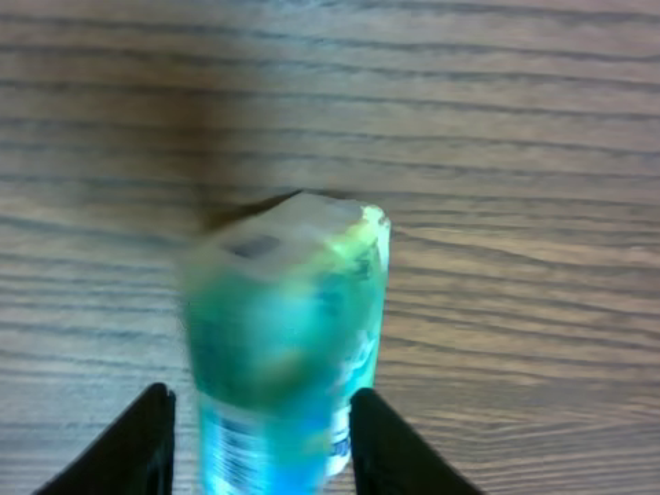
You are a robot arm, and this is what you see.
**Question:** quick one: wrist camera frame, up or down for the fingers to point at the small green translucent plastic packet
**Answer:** up

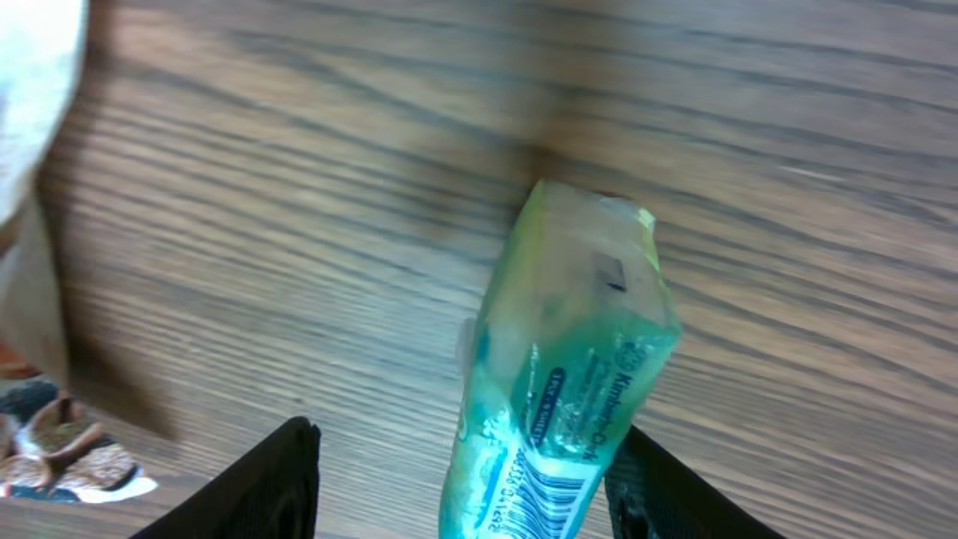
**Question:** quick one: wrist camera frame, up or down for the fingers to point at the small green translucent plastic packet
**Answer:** up

